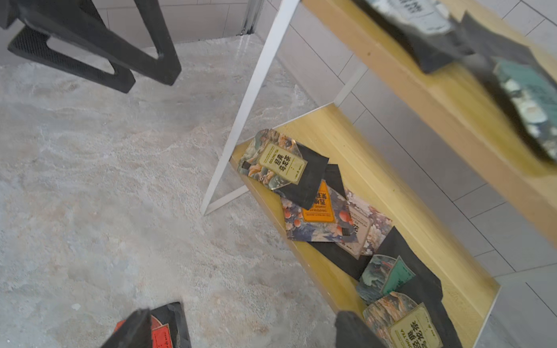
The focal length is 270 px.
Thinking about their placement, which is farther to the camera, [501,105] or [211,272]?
[211,272]

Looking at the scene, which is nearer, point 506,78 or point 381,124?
point 506,78

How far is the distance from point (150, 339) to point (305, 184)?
0.750 feet

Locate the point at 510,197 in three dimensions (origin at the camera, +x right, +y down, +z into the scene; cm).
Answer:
(10.3, 0.9, 13.7)

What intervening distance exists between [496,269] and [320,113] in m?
0.428

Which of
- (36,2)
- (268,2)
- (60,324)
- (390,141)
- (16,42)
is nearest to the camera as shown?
(36,2)

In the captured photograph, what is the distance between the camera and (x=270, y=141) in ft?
1.058

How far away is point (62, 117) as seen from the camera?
0.407m

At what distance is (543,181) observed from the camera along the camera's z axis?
0.135m

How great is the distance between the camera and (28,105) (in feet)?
1.295

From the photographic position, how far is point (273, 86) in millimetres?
661

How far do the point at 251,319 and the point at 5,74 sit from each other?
56.1 cm

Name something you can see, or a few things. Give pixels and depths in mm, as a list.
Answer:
- red tea bag (172, 342): 320 mm

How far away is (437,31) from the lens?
16.1cm

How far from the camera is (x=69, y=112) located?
1.368 feet

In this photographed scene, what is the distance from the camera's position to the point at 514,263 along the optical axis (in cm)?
51.8

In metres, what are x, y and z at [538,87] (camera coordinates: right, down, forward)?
(0.141, -0.045, 0.170)

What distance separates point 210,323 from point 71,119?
15.06 inches
